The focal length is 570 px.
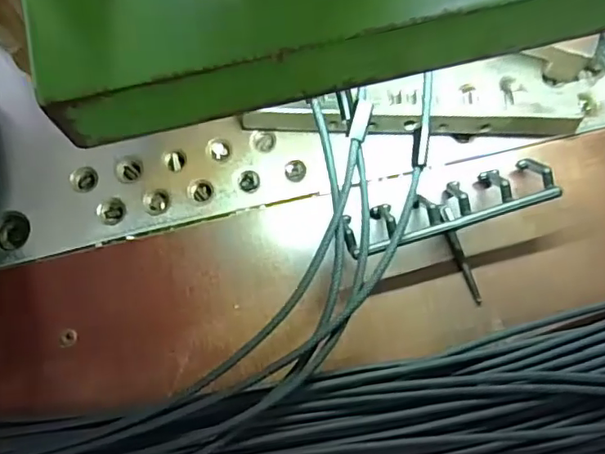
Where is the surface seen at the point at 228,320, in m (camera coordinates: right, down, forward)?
(-0.038, 0.047, 0.292)

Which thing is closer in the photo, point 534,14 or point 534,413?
point 534,14

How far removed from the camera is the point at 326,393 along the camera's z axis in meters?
0.270

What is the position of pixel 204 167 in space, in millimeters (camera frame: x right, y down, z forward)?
(-53, -33, 313)

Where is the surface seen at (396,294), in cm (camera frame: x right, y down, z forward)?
(4.8, 3.5, 29.7)

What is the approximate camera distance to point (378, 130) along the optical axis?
1.017 ft

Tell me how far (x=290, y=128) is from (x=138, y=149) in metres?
0.084

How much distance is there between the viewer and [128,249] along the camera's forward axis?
30.4 centimetres

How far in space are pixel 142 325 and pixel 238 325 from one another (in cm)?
4.9

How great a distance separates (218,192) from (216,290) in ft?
0.174

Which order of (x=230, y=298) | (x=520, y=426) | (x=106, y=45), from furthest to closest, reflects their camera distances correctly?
1. (x=230, y=298)
2. (x=520, y=426)
3. (x=106, y=45)

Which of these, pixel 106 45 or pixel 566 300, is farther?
pixel 566 300

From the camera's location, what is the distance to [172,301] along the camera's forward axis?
0.969 feet

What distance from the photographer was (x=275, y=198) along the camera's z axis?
30.9 cm

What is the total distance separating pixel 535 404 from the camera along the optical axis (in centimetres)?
26.4

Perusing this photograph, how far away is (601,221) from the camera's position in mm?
310

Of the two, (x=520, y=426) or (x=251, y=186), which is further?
(x=251, y=186)

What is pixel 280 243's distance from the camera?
302 mm

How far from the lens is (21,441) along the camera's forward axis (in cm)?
26.0

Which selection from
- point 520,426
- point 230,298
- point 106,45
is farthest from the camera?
point 230,298

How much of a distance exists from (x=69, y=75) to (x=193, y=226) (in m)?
0.151

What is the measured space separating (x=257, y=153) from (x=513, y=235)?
0.474 feet

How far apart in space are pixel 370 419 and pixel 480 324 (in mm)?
75
